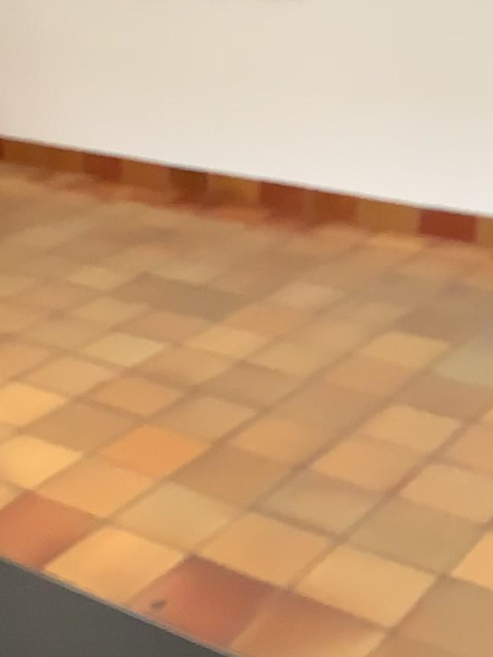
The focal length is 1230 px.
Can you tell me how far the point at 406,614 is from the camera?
2.55 metres

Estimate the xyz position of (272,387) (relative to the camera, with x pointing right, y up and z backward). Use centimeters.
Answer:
(7, -17, -359)

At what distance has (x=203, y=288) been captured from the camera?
14.3 feet

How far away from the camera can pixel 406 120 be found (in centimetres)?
492

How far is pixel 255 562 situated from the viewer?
8.94 feet

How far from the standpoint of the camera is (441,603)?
259 centimetres

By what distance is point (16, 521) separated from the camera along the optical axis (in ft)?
9.37

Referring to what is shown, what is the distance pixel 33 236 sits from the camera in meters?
4.85

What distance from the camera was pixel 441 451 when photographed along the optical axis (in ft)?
10.6

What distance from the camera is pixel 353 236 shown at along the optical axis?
492 centimetres
